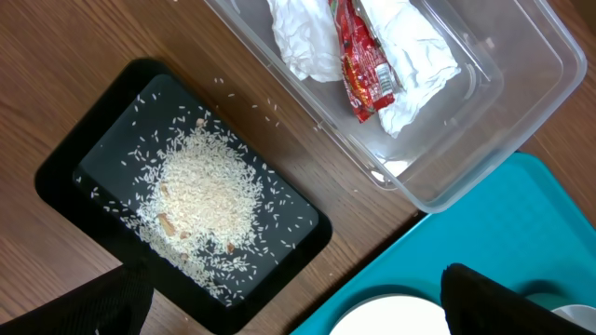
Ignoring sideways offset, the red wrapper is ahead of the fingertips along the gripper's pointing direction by 25.6 centimetres.
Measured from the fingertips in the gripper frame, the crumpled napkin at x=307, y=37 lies 0.9 centimetres right, 5.7 centimetres up and 26.5 centimetres forward.
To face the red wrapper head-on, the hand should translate 6.6 centimetres right and 3.1 centimetres up.
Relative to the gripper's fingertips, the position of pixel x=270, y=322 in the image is lower.
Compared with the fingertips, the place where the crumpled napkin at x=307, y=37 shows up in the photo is higher.
